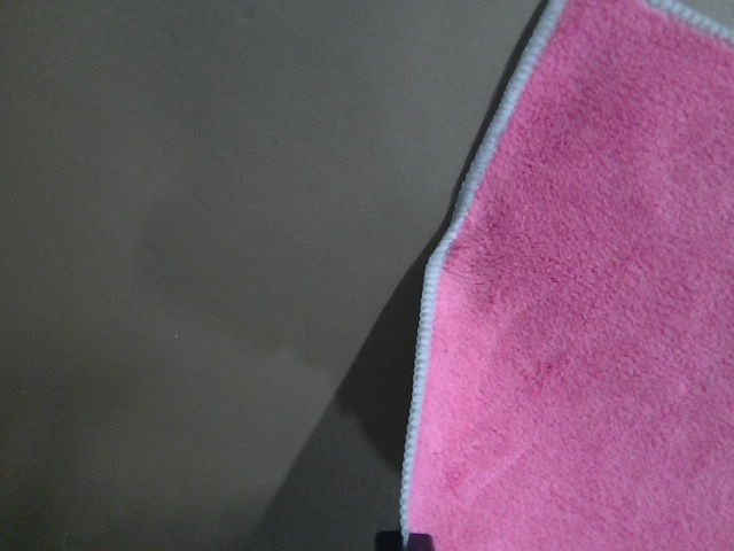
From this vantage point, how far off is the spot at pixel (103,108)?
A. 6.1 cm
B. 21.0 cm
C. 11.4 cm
B. 21.0 cm
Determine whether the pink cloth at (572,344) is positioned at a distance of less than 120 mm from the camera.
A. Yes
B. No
B. No
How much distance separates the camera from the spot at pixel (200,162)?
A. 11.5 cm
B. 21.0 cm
B. 21.0 cm
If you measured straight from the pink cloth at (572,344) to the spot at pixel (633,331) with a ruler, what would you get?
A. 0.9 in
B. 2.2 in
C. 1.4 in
A. 0.9 in
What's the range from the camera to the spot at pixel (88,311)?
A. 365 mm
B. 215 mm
B. 215 mm
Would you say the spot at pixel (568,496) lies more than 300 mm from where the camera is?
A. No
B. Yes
A. No
